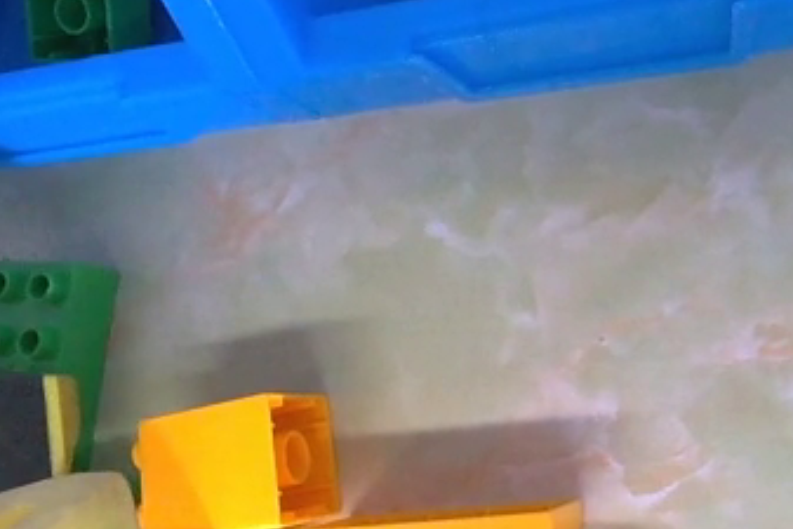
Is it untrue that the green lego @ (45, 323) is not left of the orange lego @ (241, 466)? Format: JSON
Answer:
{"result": "yes"}
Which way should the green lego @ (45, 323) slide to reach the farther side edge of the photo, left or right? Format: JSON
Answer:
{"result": "right"}
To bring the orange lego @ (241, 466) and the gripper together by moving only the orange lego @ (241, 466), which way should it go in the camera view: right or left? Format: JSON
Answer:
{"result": "right"}
